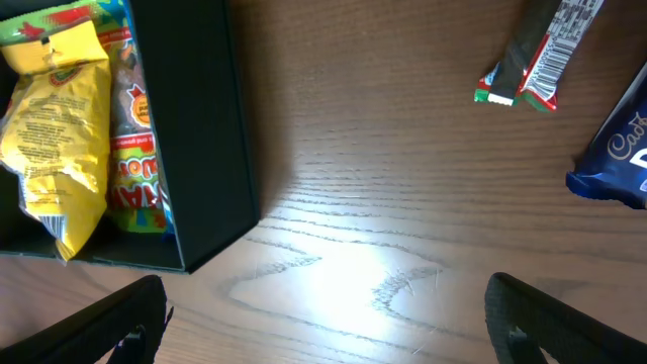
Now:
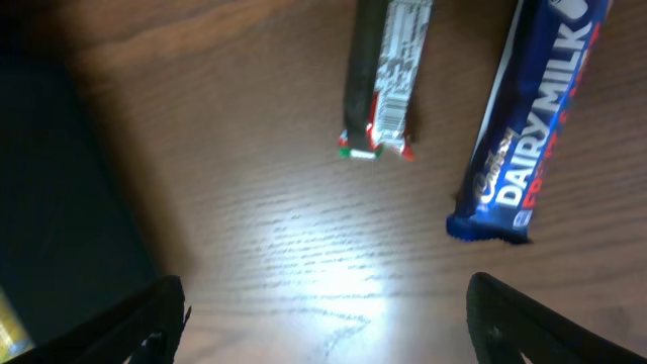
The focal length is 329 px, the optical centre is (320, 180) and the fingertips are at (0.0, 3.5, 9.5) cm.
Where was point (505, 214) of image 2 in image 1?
[635, 177]
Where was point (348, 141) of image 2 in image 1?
[491, 83]
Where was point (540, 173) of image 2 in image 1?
out of view
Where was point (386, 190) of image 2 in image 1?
[506, 141]
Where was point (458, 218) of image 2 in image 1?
[579, 176]
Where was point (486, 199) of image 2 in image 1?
[619, 159]
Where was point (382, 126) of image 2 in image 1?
[540, 70]
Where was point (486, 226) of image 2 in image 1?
[610, 186]
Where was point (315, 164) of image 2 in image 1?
[444, 104]
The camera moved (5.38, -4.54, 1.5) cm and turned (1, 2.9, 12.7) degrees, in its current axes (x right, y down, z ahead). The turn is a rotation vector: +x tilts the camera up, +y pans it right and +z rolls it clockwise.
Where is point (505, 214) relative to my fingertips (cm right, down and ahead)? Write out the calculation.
Match in image 1: (635, 177)
Lens distortion: small
With the camera's turn undone = (635, 177) rotated by (-1, -2.9, -12.7) degrees = (597, 119)
Parallax in y = 119 - 214 = -95 px
Pixels from centre = 119 - 180 = -61 px
Depth = (focal length * move down - pixels from centre * move ahead) / parallax = (329 * (-4.54) - (-61) * 1.5) / (-95) = (-1493.66 - (-91.5)) / (-95) = -1402.16 / (-95) = 14.8 cm
Right of the camera = (x - centre x) * depth / focal length = (505 - 320) * 14.8 / 329 = 8.3 cm
Down from the camera = (y - centre y) * depth / focal length = (214 - 180) * 14.8 / 329 = 1.5 cm
From the fingertips = (right, down, depth) - fingertips = (8.3, 1.5, 14.8) - (0.0, 3.5, 9.5) = (8.3, -2.0, 5.3) cm
If I closed now, would that point be between the fingertips? no
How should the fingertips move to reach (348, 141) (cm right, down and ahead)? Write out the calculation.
Match in image 1: (491, 83)
Lens distortion: small
With the camera's turn undone = (491, 83) rotated by (-1, -2.9, -12.7) degrees = (446, 59)
Parallax in x = 446 - 348 = 98 px
Pixels from centre = 446 - 320 = 126 px
Depth = (focal length * move right - pixels from centre * move ahead) / parallax = (329 * 5.38 - 126 * 1.5) / 98 = (1770.02 - 189) / 98 = 1581.02 / 98 = 16.1 cm
Right of the camera = (x - centre x) * depth / focal length = (348 - 320) * 16.1 / 329 = 1.4 cm
Down from the camera = (y - centre y) * depth / focal length = (141 - 180) * 16.1 / 329 = -1.9 cm
From the fingertips = (right, down, depth) - fingertips = (1.4, -1.9, 16.1) - (0.0, 3.5, 9.5) = (1.4, -5.4, 6.6) cm
If I closed now, would that point be between the fingertips? no
